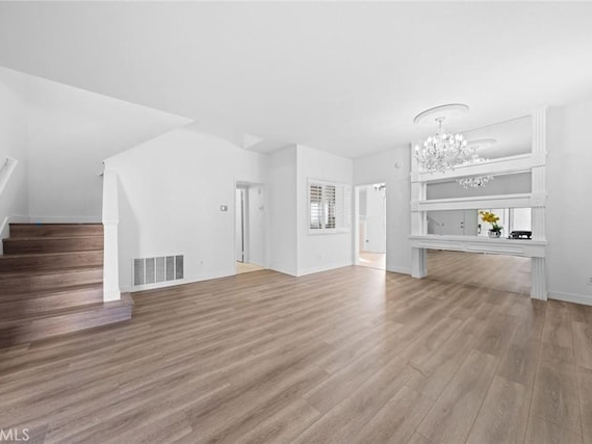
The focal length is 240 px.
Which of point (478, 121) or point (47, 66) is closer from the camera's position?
point (47, 66)

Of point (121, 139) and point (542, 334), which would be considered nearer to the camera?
point (542, 334)

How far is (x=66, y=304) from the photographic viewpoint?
8.76 ft

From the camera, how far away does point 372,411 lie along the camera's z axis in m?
1.48

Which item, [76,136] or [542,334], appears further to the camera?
[76,136]

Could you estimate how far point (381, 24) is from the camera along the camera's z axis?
1.96 m

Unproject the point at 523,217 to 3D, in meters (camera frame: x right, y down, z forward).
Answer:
(3.89, -0.07, 4.13)

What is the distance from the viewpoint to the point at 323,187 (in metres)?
5.72

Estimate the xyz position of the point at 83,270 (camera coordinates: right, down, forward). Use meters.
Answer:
(-2.61, 0.60, 2.93)

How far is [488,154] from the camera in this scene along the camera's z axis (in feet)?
14.1

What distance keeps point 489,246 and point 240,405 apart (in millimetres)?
4307

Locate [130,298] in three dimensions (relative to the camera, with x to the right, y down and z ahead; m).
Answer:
(-2.11, 0.98, 3.04)

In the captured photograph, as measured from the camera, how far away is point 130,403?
1.53 metres

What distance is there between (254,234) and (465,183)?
4771 mm

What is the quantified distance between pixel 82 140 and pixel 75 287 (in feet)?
6.48

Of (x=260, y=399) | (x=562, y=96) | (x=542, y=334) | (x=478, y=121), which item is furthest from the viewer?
(x=478, y=121)

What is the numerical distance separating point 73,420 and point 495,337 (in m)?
3.46

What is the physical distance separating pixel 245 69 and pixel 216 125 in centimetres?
179

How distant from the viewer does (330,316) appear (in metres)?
2.93

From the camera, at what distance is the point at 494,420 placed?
4.64 ft

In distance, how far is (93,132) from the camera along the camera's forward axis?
3.26 metres

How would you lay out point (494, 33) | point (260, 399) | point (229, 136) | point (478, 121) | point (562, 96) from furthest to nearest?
1. point (229, 136)
2. point (478, 121)
3. point (562, 96)
4. point (494, 33)
5. point (260, 399)

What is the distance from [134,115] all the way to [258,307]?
3.17 metres
